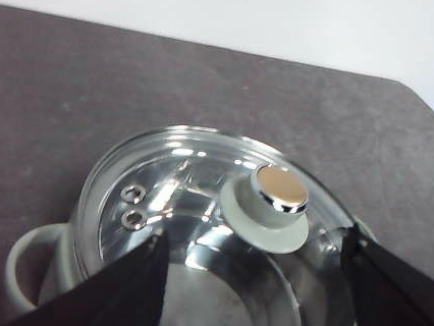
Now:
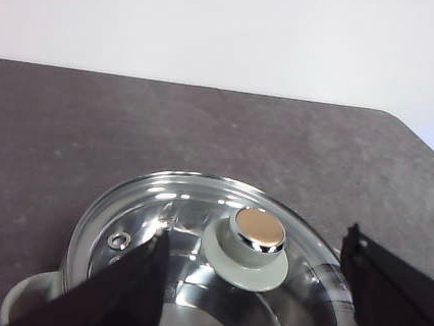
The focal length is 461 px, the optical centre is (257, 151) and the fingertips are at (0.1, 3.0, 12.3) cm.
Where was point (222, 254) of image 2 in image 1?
[240, 212]
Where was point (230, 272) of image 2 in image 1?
[248, 232]
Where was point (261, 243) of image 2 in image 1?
[283, 202]
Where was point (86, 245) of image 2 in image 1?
[97, 196]
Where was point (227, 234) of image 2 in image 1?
[246, 194]
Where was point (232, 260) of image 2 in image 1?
[251, 219]
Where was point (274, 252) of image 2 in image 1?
[296, 212]
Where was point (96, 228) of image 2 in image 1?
[108, 180]
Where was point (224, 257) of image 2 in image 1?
[242, 216]
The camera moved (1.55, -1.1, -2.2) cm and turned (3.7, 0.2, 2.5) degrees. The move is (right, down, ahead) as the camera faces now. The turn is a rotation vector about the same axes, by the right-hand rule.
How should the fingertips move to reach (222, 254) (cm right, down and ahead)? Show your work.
Same point in image 1: (240, 212)
Lens distortion: small
Without the rotation = (240, 212) rotated by (-3.7, -0.2, -2.5) degrees = (242, 243)
Shift in x = 242 - 222 = 20 px
Pixels from centre = 242 - 257 = -15 px
Depth = (focal length * move right - pixels from centre * move ahead) / shift = (461 * 1.55 - (-15) * (-2.2)) / 20 = (714.55 - 33) / 20 = 681.55 / 20 = 34.1 cm
Right of the camera = (x - centre x) * depth / focal length = (222 - 257) * 34.1 / 461 = -2.6 cm
Down from the camera = (y - centre y) * depth / focal length = (254 - 151) * 34.1 / 461 = 7.6 cm
Offset = (right, down, depth) - fingertips = (-2.6, 7.6, 34.1) - (0.1, 3.0, 12.3) = (-2.7, 4.6, 21.8) cm
If I closed now, would that point be between the fingertips? no
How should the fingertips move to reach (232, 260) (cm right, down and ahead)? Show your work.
Same point in image 1: (251, 219)
Lens distortion: small
Without the rotation = (251, 219) rotated by (-3.7, -0.2, -2.5) degrees = (253, 250)
Shift in x = 253 - 232 = 21 px
Pixels from centre = 253 - 257 = -4 px
Depth = (focal length * move right - pixels from centre * move ahead) / shift = (461 * 1.55 - (-4) * (-2.2)) / 21 = (714.55 - 8.8) / 21 = 705.75 / 21 = 33.6 cm
Right of the camera = (x - centre x) * depth / focal length = (232 - 257) * 33.6 / 461 = -1.8 cm
Down from the camera = (y - centre y) * depth / focal length = (260 - 151) * 33.6 / 461 = 7.9 cm
Offset = (right, down, depth) - fingertips = (-1.8, 7.9, 33.6) - (0.1, 3.0, 12.3) = (-1.9, 4.9, 21.3) cm
If I closed now, would that point be between the fingertips? no
